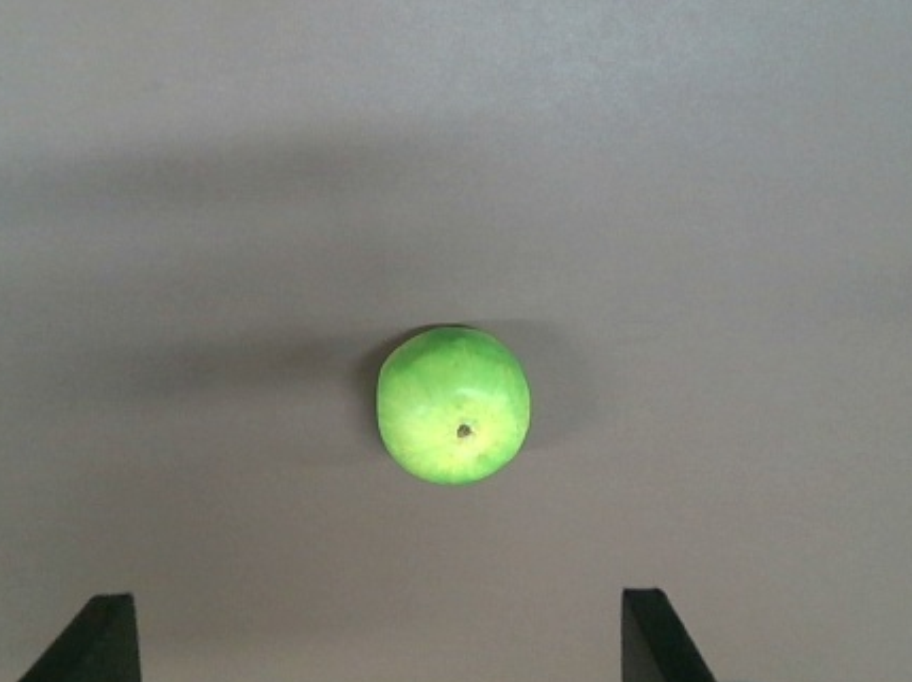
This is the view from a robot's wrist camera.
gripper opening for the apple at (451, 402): 7.7 centimetres
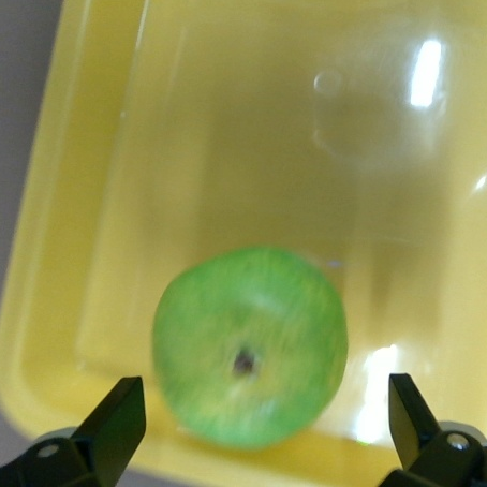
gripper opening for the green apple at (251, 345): 7.1 centimetres
